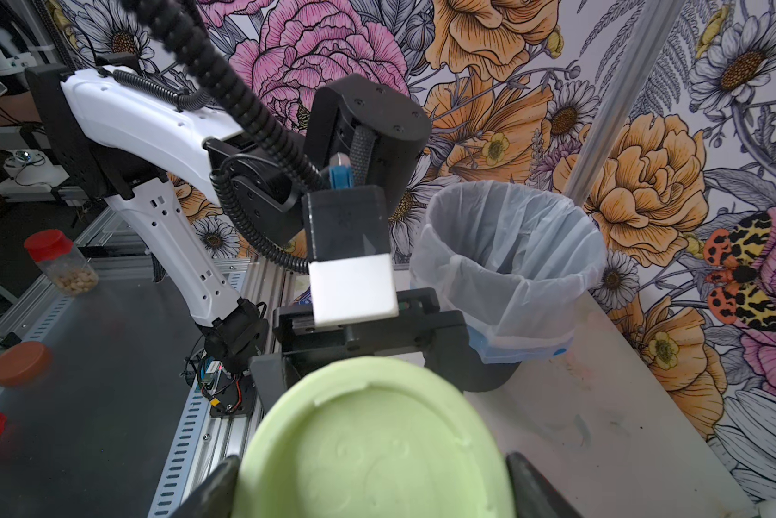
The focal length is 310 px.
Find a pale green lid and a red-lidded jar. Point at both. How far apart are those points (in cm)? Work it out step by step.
Pale green lid: pixel (372, 471), depth ≈ 8.6 cm
Red-lidded jar: pixel (61, 261), depth ≈ 65.9 cm
Difference across the image ≈ 66.9 cm
Depth difference = 65.9 − 8.6 = 57.3 cm
Straight-line distance = √(difference across the image² + depth difference²) = √(66.9² + 57.3²) = 88.1 cm
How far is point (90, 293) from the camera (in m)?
0.71
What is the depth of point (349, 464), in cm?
8.6
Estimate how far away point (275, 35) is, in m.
0.53
